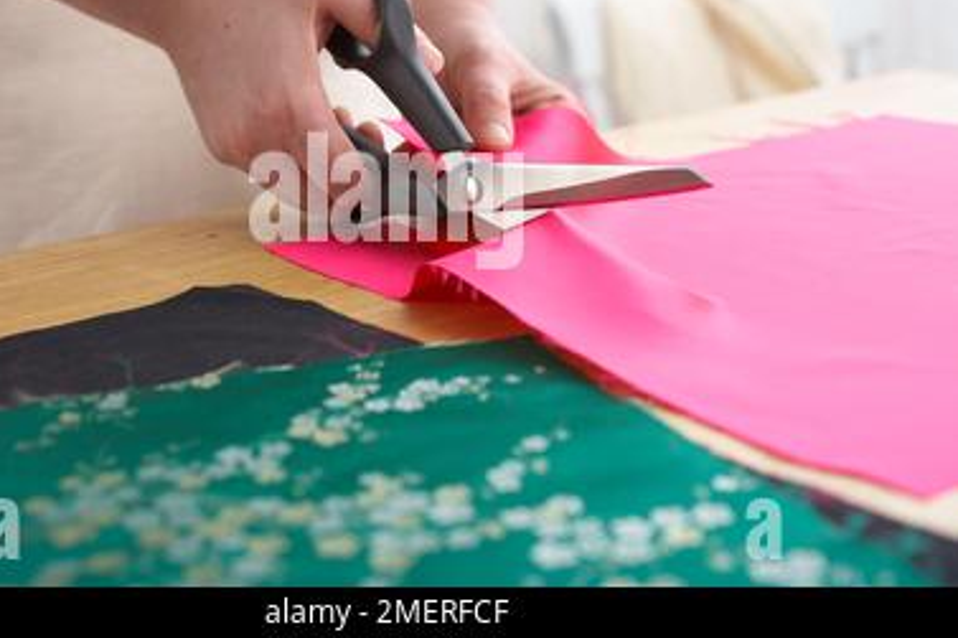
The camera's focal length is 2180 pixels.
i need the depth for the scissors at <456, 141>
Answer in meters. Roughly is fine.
0.94m.
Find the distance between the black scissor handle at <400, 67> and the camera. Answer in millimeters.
942mm.
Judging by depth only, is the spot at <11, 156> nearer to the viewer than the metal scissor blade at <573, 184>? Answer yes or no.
No.
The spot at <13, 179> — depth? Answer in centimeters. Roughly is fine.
111cm.
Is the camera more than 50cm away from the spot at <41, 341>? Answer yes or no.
Yes.
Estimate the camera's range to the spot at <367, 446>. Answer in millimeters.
770mm.
